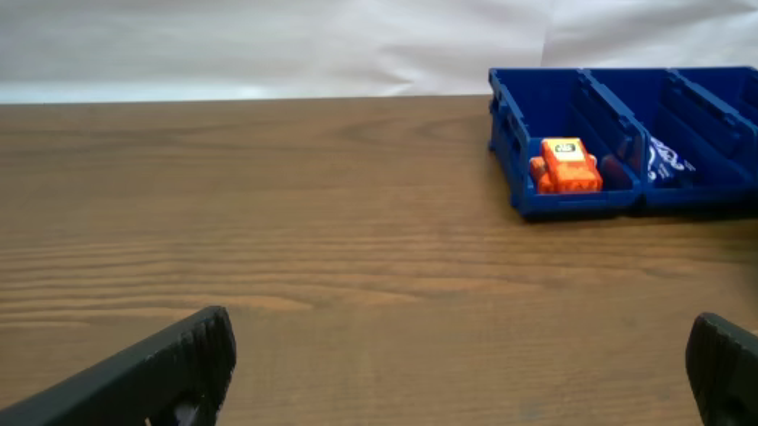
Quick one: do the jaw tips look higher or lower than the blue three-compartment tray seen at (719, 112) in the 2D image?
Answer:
In the 2D image, the jaw tips appear lower than the blue three-compartment tray seen at (719, 112).
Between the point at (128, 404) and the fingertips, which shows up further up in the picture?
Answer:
In the picture, the fingertips appear further up.
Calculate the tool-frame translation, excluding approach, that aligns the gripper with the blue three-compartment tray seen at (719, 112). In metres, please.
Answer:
It's 0.219 m to the right and 0.069 m down.
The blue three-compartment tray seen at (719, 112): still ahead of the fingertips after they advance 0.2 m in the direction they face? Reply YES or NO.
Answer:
YES
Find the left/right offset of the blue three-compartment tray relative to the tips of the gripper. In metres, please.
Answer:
About 0.219 m to the right.
